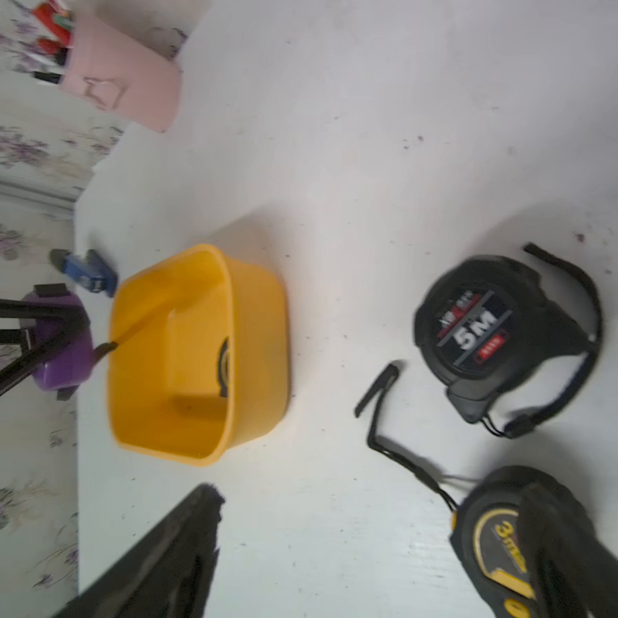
Q: For alignment with the black tape measure located at (490, 327), is a left correction of the hand required?
[1] Yes [2] No
A: 2
Q: How far ahead, along the approach direction, is the black tape measure located at (490, 327) from the gripper fingers?
[1] 8 cm [2] 16 cm
A: 1
